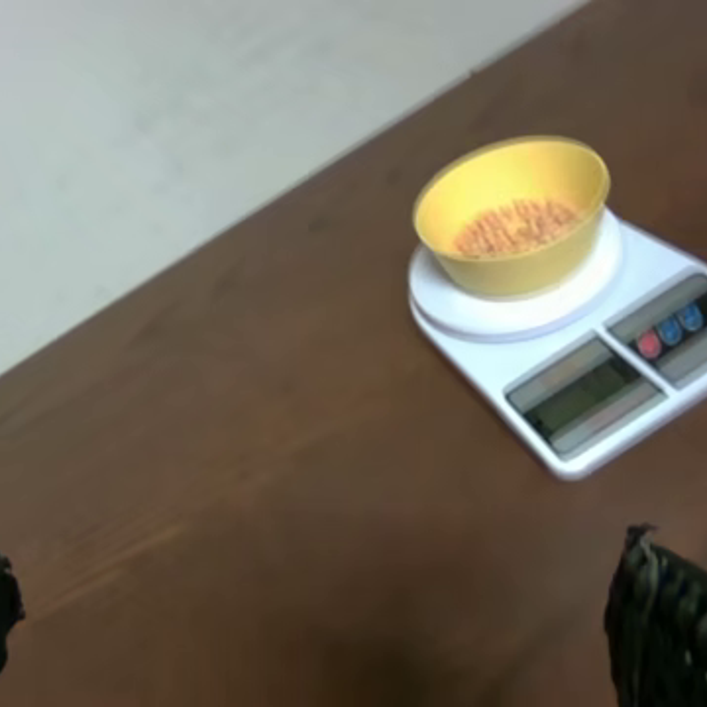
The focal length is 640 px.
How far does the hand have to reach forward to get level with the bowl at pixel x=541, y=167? Around 0.371m.
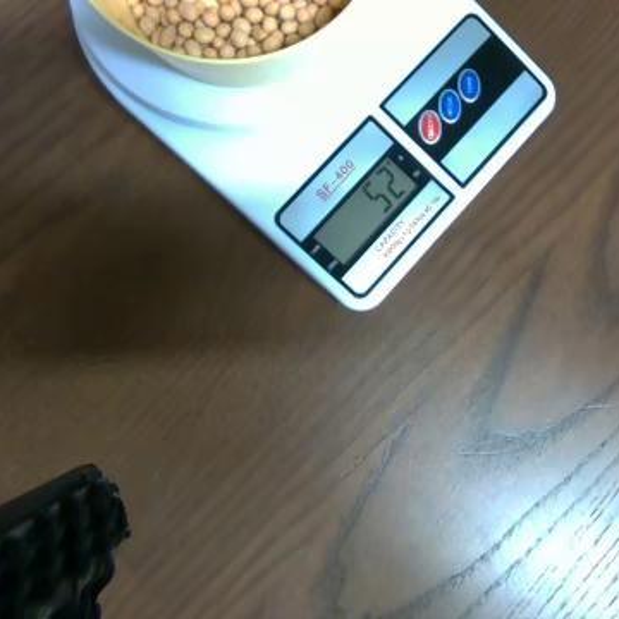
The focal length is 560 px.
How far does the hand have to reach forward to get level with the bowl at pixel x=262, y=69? Around 0.169m.
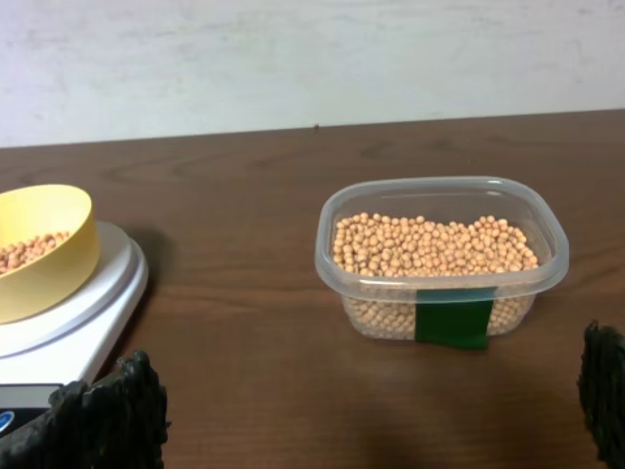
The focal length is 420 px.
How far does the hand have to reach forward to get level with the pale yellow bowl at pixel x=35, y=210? Around 0.241m.
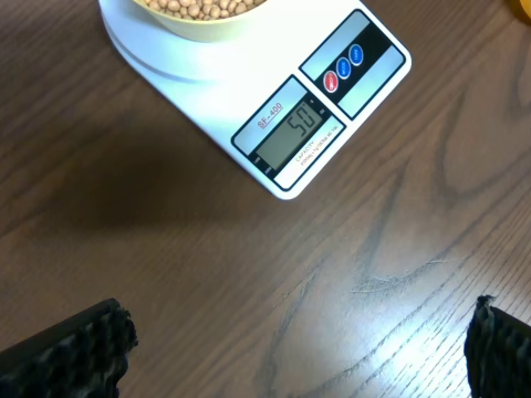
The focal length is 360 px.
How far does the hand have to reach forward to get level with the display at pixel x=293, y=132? Around 0.185m.
